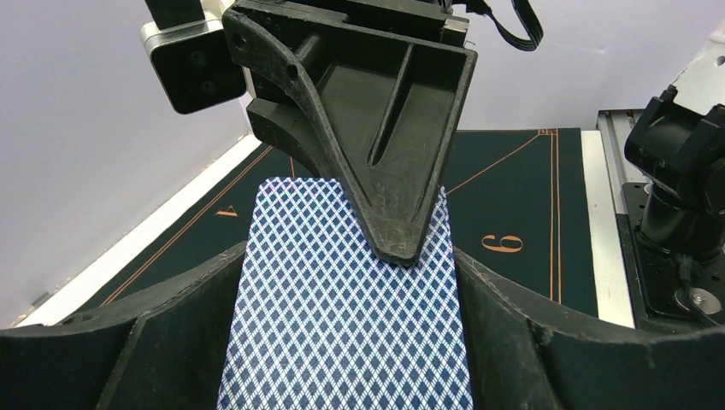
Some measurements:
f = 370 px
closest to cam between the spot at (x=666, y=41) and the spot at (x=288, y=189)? spot at (x=288, y=189)
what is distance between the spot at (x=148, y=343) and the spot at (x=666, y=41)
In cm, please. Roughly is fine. 69
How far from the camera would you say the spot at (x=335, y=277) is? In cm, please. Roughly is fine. 11
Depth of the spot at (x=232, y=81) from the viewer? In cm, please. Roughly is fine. 20
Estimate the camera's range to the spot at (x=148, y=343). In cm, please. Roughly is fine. 7
